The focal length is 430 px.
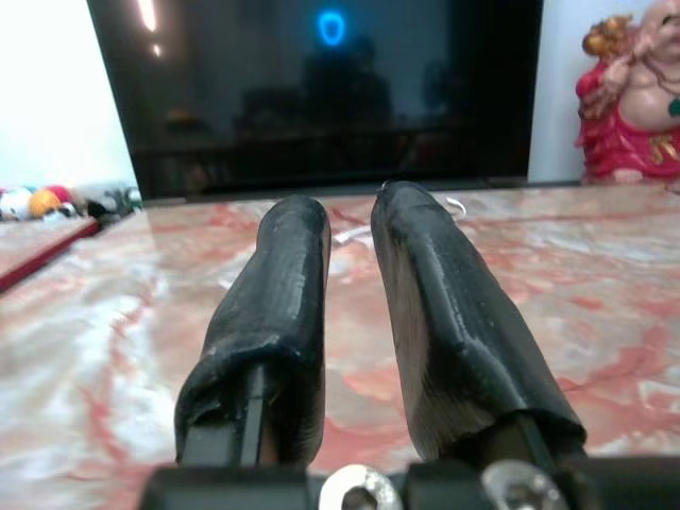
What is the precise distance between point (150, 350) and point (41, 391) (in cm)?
8.2

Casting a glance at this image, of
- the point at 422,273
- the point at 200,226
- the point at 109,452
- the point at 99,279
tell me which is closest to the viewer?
the point at 422,273

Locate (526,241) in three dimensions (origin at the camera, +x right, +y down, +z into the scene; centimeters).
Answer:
(24.7, -1.5, 57.4)

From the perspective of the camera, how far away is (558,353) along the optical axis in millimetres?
343

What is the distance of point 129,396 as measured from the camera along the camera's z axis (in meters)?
0.320

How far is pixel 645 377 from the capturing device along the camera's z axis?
1.027 ft

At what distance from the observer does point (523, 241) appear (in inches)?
22.61

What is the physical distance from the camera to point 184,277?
0.525 metres

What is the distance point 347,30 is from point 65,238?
2.258ft

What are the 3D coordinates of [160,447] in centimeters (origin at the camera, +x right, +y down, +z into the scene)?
(-11.7, 12.5, 27.2)

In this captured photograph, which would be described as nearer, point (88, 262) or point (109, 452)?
point (109, 452)

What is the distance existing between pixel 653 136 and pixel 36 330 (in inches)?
44.18

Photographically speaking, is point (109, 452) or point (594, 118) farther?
point (594, 118)

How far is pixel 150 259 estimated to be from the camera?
592 millimetres

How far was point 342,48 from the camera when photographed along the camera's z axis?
90.8cm

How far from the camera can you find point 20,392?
1.087 feet

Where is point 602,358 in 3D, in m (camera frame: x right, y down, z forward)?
(0.204, 0.083, 0.334)

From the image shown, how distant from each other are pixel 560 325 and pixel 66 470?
0.390 meters

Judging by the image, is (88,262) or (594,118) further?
(594,118)

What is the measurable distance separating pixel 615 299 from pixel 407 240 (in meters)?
0.437

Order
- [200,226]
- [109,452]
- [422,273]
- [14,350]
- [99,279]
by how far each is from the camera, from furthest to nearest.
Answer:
[200,226]
[99,279]
[14,350]
[109,452]
[422,273]

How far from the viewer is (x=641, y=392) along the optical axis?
0.298 metres
